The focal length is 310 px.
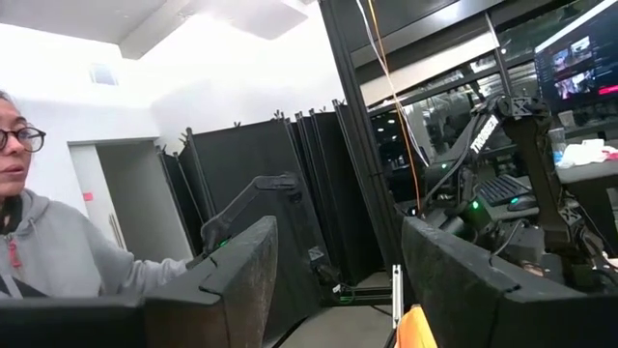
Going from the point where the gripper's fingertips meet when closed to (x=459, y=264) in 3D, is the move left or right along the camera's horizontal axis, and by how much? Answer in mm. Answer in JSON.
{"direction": "right", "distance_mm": 22}

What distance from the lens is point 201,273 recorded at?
6.7 cm

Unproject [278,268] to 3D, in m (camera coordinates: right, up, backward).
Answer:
(-0.310, -0.788, -2.631)

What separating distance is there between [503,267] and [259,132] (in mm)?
2677

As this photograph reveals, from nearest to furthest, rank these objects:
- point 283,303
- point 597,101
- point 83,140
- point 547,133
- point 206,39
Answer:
point 547,133
point 597,101
point 283,303
point 83,140
point 206,39

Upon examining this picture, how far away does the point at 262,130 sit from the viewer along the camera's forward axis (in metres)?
2.692

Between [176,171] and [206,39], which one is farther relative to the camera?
[206,39]

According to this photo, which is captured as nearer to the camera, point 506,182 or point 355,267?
point 506,182

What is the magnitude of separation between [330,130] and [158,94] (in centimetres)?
209.6

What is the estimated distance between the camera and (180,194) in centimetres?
276.4

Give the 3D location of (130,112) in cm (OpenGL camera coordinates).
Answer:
(-205.8, 68.6, -347.0)

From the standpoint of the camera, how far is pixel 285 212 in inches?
106.59

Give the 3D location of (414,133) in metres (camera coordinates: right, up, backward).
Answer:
(1.157, 0.470, -3.658)

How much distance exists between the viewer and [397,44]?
134.18 inches

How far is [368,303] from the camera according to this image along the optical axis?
2.890 feet

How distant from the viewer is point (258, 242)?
84 mm

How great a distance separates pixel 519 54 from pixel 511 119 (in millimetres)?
3180

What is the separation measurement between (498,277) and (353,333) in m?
2.483

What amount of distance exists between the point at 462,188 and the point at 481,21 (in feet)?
10.972

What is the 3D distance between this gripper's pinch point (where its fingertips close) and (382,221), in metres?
0.725

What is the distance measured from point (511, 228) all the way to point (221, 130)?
7.450 ft

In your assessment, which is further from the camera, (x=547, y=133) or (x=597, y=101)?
(x=597, y=101)

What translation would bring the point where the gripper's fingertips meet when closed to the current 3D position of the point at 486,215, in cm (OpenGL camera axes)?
(27.8, -5.1, -41.8)

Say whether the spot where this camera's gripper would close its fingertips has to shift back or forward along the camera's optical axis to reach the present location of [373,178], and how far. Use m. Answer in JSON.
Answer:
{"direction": "forward", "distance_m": 0.690}

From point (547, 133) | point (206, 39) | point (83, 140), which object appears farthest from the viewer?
point (206, 39)

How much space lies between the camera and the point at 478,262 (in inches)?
2.79

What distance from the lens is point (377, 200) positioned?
2.644ft
